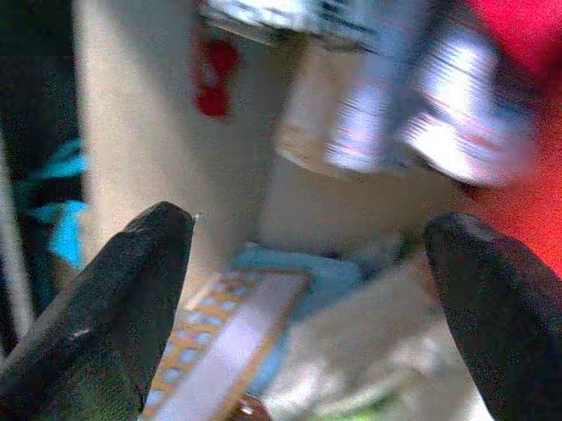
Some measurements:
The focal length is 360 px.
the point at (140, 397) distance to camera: 6.9 cm
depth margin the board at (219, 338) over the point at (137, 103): 12.3 cm
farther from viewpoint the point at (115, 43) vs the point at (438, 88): the point at (115, 43)
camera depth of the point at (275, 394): 42.0 cm
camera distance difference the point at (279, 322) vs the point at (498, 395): 45.3 cm
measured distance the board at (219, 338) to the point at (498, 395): 50.6 cm
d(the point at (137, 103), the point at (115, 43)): 6.7 cm
